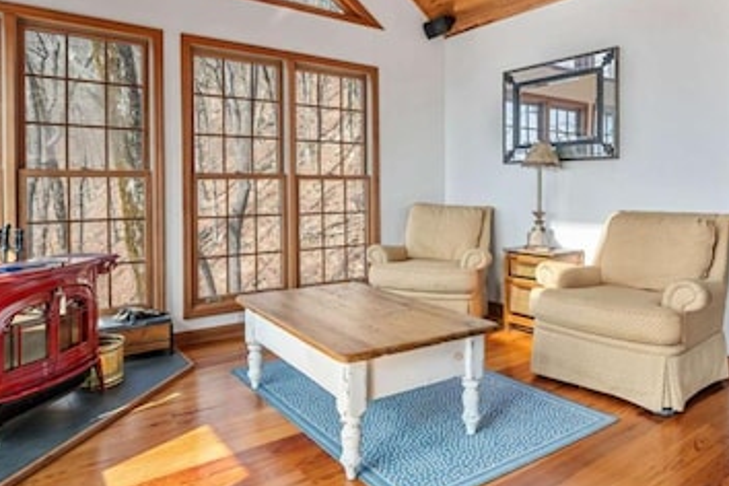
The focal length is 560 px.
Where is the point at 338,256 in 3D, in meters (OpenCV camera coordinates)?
(-0.19, 0.09, 4.84)

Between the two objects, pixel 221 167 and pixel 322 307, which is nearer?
pixel 322 307

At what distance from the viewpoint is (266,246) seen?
4.47 m

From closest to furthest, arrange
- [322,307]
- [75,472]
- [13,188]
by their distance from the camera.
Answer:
[75,472]
[322,307]
[13,188]

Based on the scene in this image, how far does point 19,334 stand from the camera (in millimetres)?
2493

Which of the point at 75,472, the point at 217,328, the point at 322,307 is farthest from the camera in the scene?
the point at 217,328

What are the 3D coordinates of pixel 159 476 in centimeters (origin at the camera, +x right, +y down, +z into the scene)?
(-76, 87, 231)

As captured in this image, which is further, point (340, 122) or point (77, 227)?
point (340, 122)

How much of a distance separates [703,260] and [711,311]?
296mm

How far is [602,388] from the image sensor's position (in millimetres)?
2858

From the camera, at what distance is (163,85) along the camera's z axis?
3843 mm

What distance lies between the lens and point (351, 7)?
463 cm

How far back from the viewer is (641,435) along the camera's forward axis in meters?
2.45

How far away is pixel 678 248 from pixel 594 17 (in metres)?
1.79

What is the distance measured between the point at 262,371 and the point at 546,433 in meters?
1.65

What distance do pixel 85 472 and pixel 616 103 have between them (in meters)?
3.59

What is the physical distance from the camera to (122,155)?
3856 mm

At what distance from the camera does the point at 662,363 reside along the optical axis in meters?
2.61

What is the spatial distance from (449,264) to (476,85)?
168 centimetres

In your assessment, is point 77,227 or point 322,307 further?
point 77,227

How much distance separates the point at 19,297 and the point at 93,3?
6.89 feet

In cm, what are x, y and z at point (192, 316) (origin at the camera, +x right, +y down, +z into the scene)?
(-117, 48, 410)

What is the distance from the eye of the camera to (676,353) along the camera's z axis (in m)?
2.60
